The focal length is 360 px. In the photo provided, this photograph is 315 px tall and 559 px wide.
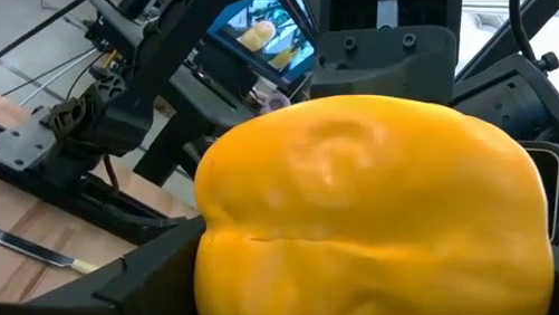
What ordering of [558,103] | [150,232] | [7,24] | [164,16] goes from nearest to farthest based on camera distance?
1. [558,103]
2. [164,16]
3. [150,232]
4. [7,24]

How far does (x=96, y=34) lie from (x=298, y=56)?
0.548 m

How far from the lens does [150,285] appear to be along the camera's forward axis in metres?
0.069

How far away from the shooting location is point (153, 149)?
0.808 meters

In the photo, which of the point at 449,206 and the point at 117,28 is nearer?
the point at 449,206

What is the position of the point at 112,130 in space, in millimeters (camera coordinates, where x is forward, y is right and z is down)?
(437, -194, -32)

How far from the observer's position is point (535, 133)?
0.646ft

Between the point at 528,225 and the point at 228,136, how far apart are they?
0.065m

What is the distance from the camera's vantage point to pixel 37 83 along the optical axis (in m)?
2.505

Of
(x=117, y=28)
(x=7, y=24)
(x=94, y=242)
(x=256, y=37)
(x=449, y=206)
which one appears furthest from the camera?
(x=7, y=24)

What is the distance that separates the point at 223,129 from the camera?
786 millimetres

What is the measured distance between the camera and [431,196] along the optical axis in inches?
2.55

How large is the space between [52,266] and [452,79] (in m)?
0.434

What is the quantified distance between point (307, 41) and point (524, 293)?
110.1 cm

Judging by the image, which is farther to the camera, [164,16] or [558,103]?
[164,16]

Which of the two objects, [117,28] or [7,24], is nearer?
[117,28]

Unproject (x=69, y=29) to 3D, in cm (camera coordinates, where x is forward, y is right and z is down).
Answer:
(368.4, -203.3, -124.3)

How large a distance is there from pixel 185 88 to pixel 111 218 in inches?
14.63

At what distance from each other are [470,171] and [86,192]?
20.89 inches

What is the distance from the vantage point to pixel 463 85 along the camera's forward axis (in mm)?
239

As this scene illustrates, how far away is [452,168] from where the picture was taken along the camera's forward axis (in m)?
0.064

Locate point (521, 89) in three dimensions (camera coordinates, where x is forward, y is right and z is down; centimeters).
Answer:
(20.4, 14.4, -4.0)

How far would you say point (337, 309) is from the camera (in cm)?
6.6
